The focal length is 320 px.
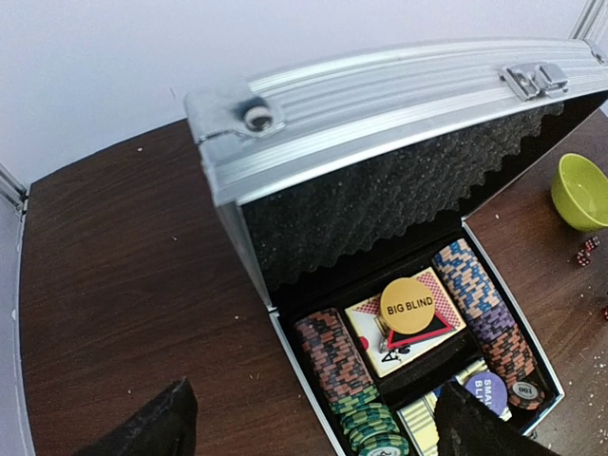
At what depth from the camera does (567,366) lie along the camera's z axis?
25.4 cm

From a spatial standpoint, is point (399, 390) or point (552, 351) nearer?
point (399, 390)

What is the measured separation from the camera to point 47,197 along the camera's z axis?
1.129 ft

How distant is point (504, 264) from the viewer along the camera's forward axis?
31.0cm

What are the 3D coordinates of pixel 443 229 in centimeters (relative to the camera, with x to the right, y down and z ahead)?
(12.1, -0.7, 28.0)

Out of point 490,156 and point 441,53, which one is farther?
point 490,156

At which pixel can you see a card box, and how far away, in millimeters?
(375, 328), 255 millimeters

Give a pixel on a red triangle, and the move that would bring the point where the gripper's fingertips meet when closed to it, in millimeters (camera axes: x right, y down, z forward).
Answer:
(435, 332), offset (99, 24, 147)

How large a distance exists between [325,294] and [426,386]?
11.7 cm

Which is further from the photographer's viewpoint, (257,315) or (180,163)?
(180,163)

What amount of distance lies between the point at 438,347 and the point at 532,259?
17.3cm

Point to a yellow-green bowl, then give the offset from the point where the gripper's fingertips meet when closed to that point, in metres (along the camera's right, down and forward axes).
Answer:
(581,190), offset (0.383, -0.120, 0.250)

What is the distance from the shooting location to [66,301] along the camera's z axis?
0.916 feet

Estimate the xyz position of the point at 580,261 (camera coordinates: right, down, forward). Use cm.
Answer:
(33.9, 3.1, 30.7)

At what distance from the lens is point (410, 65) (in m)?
0.073

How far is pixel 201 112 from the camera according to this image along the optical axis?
0.205ft

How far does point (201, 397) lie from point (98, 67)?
0.386 meters

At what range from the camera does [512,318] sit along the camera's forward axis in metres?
0.241

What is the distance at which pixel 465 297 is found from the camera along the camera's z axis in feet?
0.840

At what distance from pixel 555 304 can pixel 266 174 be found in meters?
0.374
